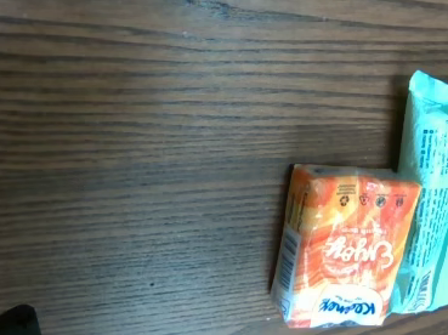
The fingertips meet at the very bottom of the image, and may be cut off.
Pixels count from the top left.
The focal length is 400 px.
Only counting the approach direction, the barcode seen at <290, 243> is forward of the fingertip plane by 79 mm.
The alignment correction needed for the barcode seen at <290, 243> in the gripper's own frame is 23 mm to the right and 29 mm down.
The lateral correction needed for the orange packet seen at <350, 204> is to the right.
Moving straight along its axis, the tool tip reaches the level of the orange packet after 76 mm.
